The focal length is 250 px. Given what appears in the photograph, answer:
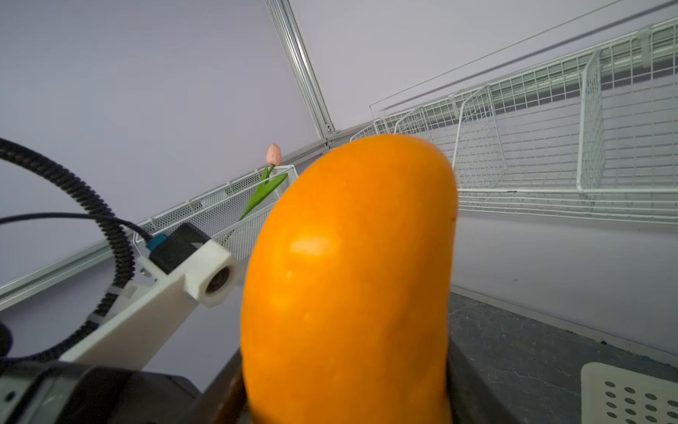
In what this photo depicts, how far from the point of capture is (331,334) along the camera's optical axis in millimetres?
56

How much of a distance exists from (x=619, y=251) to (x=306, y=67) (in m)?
0.686

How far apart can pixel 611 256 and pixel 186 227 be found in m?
0.512

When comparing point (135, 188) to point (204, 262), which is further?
point (135, 188)

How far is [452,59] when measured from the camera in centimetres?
36.4

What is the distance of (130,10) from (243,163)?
0.315 meters

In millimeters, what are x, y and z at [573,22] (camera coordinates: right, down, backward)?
(253, -191, -256)

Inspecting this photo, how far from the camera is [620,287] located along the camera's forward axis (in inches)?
13.82

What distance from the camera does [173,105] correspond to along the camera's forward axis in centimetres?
50.3

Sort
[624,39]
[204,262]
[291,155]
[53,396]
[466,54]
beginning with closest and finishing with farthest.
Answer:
[53,396] → [204,262] → [624,39] → [466,54] → [291,155]

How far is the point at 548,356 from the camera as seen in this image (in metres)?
0.389

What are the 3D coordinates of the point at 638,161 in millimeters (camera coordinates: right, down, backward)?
(339, -53, -273)

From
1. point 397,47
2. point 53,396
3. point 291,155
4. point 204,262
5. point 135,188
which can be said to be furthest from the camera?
point 291,155

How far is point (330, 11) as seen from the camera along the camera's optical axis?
1.679 ft

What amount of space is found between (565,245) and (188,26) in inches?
30.82

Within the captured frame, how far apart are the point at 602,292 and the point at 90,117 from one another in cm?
86.4

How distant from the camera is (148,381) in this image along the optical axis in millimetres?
122

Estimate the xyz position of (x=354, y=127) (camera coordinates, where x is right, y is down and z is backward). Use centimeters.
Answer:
(3.8, -19.0, -59.4)

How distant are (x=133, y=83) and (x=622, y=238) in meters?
0.810

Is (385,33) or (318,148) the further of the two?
(318,148)

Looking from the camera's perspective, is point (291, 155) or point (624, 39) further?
point (291, 155)

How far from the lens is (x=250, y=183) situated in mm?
573

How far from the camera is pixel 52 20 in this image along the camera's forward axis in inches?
15.80
